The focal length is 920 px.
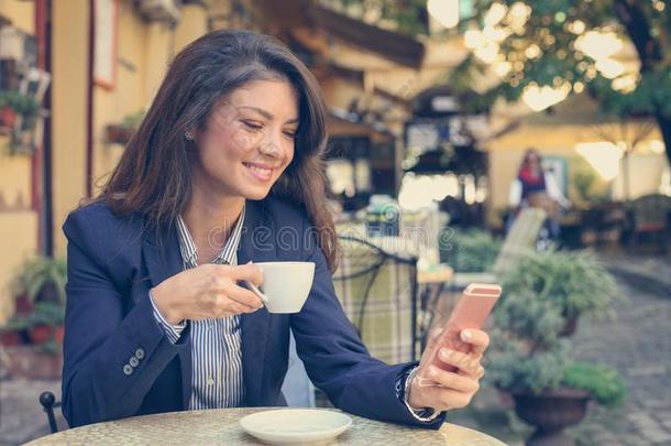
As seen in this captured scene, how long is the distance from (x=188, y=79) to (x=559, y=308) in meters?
3.98

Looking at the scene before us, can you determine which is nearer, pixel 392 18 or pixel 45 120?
pixel 45 120

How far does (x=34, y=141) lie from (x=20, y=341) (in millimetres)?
1408

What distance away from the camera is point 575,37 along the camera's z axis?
7.73 m

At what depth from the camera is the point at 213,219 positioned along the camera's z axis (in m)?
2.29

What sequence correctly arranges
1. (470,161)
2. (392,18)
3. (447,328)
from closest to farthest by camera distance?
(447,328) < (392,18) < (470,161)

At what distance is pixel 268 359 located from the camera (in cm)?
223

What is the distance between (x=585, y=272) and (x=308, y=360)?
402 centimetres

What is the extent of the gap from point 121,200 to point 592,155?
15.9 m

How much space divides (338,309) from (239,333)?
0.87ft

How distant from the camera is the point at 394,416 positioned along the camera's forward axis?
73.9 inches

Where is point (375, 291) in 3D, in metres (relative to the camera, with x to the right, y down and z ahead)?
(0.17, 0.30, 3.99)

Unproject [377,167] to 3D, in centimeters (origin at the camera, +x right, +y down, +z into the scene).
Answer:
(93, -120, 2003)

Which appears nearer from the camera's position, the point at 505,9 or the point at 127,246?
the point at 127,246

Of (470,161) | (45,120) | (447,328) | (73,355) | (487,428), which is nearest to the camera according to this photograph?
(447,328)

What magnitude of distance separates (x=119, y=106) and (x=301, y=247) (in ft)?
22.2

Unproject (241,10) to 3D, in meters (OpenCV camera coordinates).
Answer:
(-1.25, -2.83, 12.20)

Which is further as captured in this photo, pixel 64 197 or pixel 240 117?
pixel 64 197

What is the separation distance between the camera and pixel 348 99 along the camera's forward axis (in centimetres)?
1792

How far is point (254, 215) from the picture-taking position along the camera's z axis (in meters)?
2.37

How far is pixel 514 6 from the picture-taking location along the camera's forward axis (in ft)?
24.1

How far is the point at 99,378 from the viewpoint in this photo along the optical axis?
6.00 feet

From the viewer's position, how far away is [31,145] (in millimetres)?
6461
